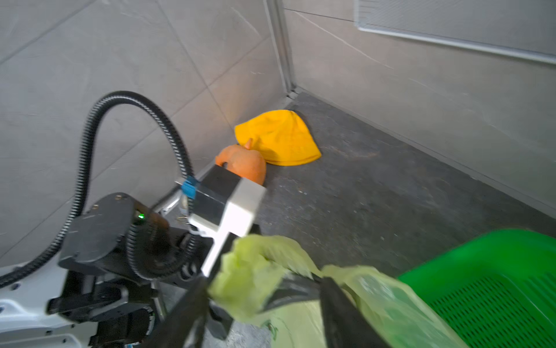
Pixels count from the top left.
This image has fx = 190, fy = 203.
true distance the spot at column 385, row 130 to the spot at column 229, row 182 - 53.5 centimetres
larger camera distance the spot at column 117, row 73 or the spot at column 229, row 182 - the spot at column 117, row 73
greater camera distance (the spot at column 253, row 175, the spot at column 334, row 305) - the spot at column 253, row 175
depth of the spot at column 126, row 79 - 44.2 centimetres
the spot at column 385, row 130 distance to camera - 52.8 centimetres
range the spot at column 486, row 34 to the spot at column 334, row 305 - 43.3 centimetres
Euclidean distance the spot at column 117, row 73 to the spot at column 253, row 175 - 36.5 centimetres
